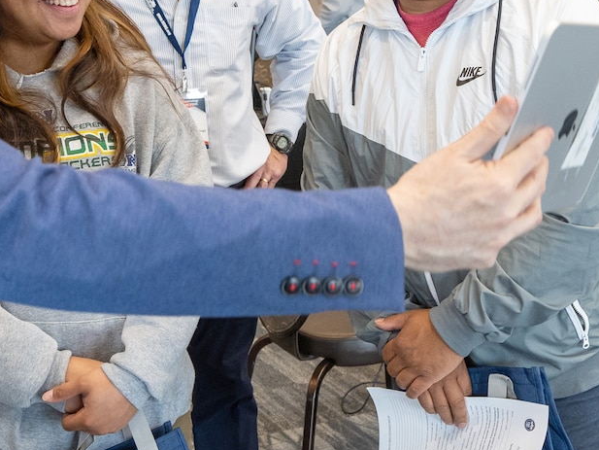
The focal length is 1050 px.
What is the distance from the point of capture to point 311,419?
2.86 metres

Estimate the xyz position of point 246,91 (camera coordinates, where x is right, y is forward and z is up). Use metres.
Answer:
(-0.14, 2.66, 0.34)

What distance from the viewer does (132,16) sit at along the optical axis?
251 cm

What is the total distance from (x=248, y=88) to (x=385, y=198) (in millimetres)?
1877

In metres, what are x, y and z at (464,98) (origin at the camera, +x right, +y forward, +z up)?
(0.25, 1.58, 0.19)

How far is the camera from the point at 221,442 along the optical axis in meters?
2.54

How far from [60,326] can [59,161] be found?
25 centimetres

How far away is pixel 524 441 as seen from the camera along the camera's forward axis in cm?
159

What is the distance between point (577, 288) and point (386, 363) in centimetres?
34

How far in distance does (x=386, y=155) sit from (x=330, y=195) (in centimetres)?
89

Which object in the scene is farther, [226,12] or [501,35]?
[226,12]

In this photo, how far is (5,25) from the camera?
166 centimetres

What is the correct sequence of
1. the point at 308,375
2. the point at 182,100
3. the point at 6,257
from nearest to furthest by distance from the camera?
1. the point at 6,257
2. the point at 182,100
3. the point at 308,375

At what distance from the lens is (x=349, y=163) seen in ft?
5.89

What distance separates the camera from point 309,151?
183 centimetres

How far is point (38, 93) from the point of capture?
5.34 ft

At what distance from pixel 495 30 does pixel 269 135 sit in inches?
53.6

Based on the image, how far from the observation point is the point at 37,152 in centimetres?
157

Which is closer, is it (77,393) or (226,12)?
(77,393)

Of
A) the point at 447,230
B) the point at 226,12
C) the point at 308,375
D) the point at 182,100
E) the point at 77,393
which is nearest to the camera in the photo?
the point at 447,230

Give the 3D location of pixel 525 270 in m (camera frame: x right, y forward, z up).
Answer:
(0.32, 1.51, -0.06)

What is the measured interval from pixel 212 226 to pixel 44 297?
0.13 m

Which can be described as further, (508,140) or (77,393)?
(77,393)
